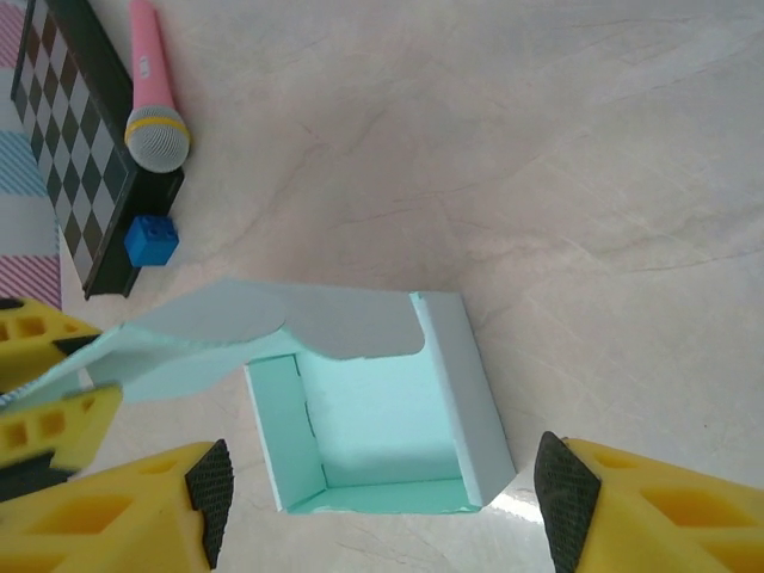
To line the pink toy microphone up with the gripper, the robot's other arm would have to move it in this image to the right.
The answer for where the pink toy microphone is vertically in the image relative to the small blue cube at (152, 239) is up.
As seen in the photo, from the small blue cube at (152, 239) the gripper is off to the right.
